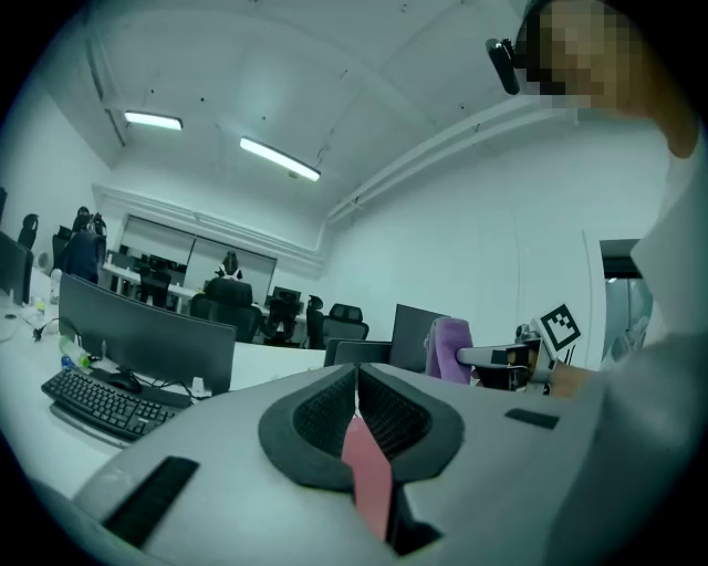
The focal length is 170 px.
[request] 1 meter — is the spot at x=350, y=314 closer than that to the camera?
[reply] no
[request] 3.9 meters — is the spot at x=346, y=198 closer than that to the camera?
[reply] yes
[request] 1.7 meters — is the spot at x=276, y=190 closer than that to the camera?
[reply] no
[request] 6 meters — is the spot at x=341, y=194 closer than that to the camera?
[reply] yes
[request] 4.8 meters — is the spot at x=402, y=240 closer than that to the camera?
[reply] yes
